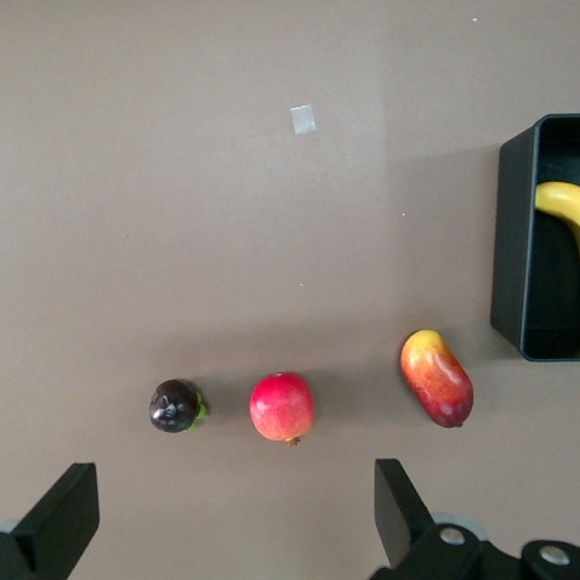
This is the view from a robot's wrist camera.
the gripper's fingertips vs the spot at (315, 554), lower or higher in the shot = higher
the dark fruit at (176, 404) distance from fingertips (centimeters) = 40.5
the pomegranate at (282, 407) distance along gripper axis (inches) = 14.2
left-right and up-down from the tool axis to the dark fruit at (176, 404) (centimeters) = left: 9.8 and down: 10.1
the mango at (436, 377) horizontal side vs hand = right
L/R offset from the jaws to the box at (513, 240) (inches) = right: 10.6
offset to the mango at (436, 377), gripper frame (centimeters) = right: 20.0, down: 6.5 and forward: 36.5
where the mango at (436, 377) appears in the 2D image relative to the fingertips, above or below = above
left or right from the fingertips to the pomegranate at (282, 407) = right
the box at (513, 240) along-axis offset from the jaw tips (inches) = 13.4
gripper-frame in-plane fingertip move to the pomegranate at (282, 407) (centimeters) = right: 2.5 and down: 9.7
